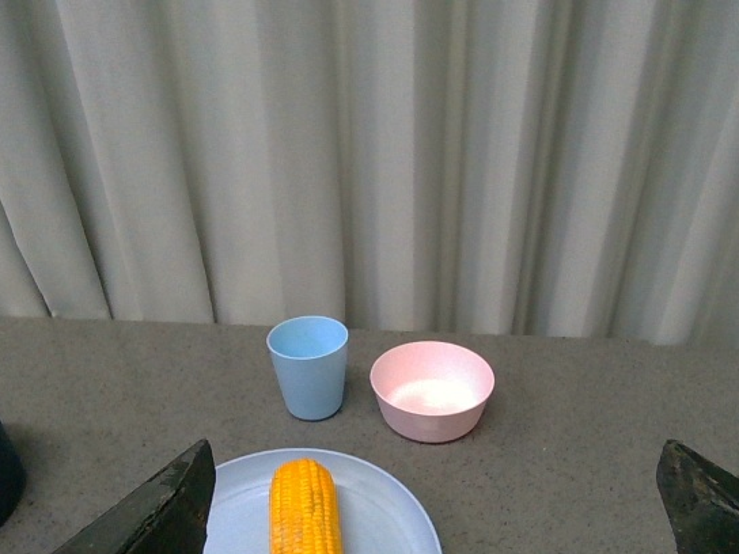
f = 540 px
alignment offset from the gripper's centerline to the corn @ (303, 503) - left 6.2 cm, then down 22.1 cm
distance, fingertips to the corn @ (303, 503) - 29.8 cm
